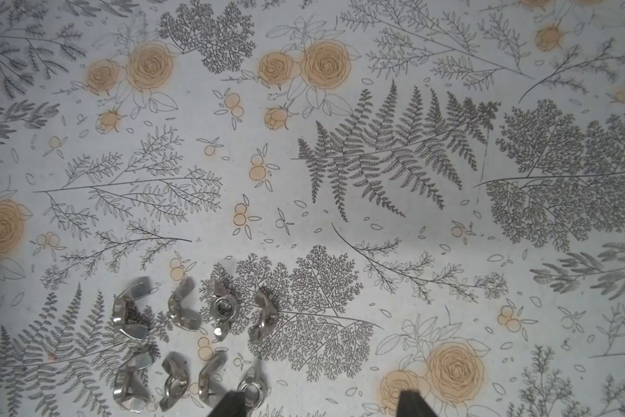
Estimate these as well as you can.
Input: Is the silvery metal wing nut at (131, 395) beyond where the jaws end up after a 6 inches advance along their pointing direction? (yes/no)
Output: no
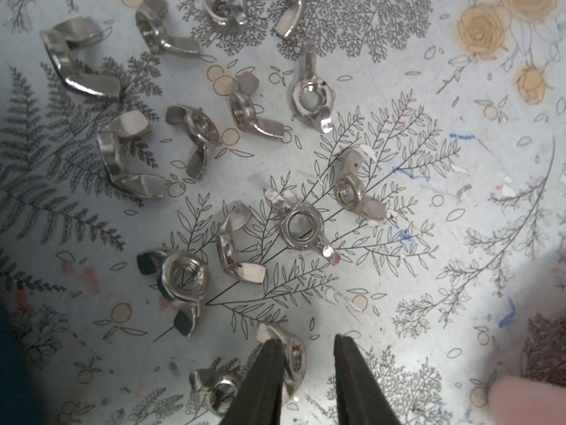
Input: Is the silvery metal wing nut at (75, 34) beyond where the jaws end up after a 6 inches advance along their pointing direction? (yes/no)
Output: no
